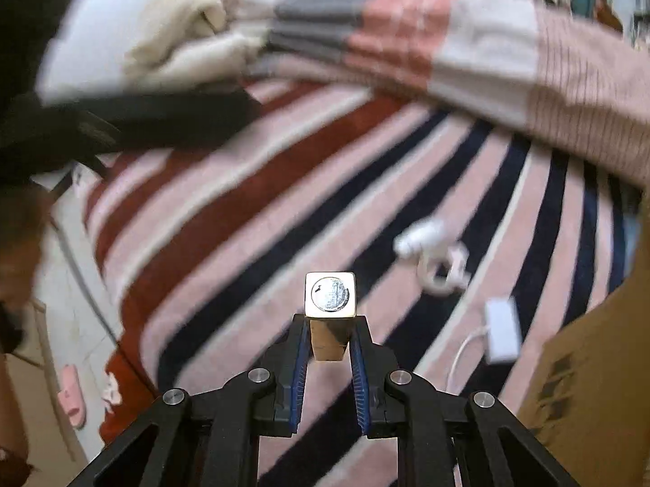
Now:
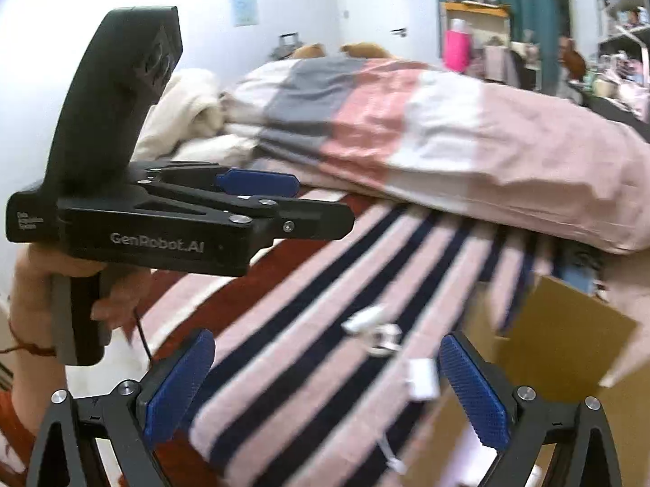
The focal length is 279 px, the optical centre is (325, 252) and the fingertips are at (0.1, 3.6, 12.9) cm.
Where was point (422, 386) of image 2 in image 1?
[503, 340]
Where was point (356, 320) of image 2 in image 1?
[411, 237]
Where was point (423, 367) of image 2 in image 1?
[502, 309]
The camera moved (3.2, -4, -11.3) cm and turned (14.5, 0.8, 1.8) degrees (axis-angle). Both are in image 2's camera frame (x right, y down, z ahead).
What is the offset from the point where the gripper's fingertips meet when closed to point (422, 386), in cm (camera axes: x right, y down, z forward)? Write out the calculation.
Match in image 1: (503, 340)
Lens distortion: too large to triangulate
Depth ≈ 27.2 cm
Right of the camera ≈ 10.9 cm
Down from the camera ≈ 15.0 cm
Offset = (right, down, depth) - fingertips = (10.9, 15.0, 27.2) - (0.1, 3.6, 12.9) = (10.8, 11.4, 14.3) cm
If I closed now, would that point be between the fingertips? no
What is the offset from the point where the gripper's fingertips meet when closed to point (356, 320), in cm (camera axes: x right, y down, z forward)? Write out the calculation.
Match in image 1: (411, 237)
Lens distortion: small
Without the rotation = (411, 237) rotated by (-14.5, -0.8, -1.8) degrees = (409, 306)
Shift in x = 409 - 356 = 53 px
Pixels from centre = 409 - 325 = 84 px
Depth = (focal length × move right - pixels from centre × move ahead) / shift = (279 × 3.2 - 84 × (-11.3)) / 53 = (892.8 - (-949.2)) / 53 = 1842 / 53 = 34.8 cm
Right of the camera ≈ 4.0 cm
Down from the camera ≈ 8.7 cm
Offset = (right, down, depth) - fingertips = (4.0, 8.7, 34.8) - (0.1, 3.6, 12.9) = (3.9, 5.1, 21.9) cm
If I closed now, would that point be between the fingertips? no
